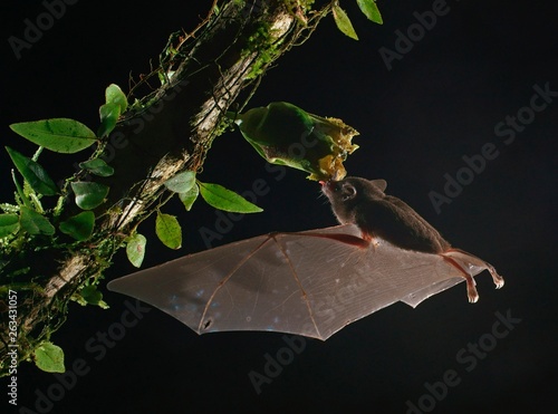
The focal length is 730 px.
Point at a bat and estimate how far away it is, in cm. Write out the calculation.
Position in the image: (313, 271)
Endpoints: (108, 288), (490, 265)
Apparent size = sqrt((490 - 108)^2 + (288 - 265)^2) = 383 px
Actual size: about 18.0 cm
Distance from the camera = focal length * actual size / apparent size = 730 * 18.0 / 383 = 34.3 cm
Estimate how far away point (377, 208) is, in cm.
29.9
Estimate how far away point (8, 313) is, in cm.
23.3
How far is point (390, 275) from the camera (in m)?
0.362
